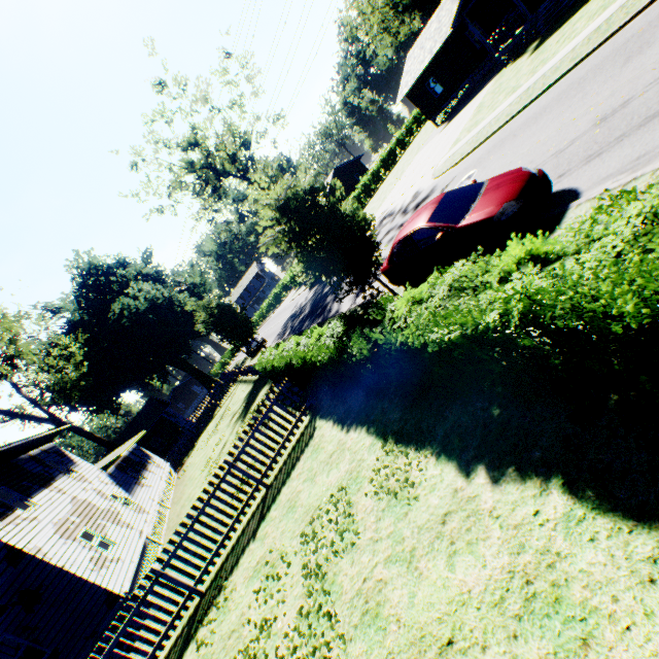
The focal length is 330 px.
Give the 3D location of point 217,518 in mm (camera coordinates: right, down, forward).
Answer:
(-3240, 5479, 9555)

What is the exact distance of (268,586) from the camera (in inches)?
264

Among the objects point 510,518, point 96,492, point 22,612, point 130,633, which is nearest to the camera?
point 510,518

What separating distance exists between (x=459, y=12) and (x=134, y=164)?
96.3 ft

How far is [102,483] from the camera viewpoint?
18547 millimetres

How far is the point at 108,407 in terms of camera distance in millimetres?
45312

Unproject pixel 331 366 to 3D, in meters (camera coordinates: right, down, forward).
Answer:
(0.04, 0.94, 8.51)

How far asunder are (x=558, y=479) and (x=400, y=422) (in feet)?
10.6

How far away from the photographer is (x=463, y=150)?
654 inches

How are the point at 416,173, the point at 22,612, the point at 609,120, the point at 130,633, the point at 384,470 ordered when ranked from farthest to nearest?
1. the point at 416,173
2. the point at 22,612
3. the point at 130,633
4. the point at 609,120
5. the point at 384,470

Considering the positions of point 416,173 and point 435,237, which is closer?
point 435,237

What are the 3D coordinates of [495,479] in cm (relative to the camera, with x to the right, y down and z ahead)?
(209, 188, 414)

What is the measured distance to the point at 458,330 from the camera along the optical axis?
156 inches

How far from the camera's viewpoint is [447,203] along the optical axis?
8.23 m

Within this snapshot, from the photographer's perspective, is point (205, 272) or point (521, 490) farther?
point (205, 272)

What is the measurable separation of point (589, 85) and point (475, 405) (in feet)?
34.1

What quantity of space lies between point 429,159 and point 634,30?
1597 centimetres

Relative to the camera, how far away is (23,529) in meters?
11.6

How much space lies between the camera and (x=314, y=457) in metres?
8.74

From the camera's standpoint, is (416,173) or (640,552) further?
(416,173)

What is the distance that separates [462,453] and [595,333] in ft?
9.12

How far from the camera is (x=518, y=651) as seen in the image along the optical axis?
2932mm

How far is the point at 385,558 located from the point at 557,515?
251 centimetres
